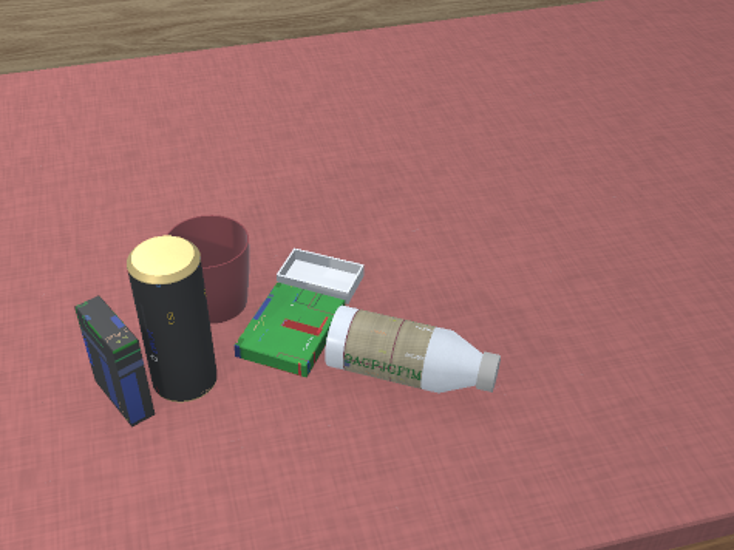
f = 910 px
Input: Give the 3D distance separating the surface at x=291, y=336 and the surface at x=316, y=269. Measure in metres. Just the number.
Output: 0.104
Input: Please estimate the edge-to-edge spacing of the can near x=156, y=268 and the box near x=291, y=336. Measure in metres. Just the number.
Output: 0.020
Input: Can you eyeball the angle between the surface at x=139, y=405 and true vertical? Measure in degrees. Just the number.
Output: 0
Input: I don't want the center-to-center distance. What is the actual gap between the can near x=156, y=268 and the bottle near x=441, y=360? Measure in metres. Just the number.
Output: 0.089
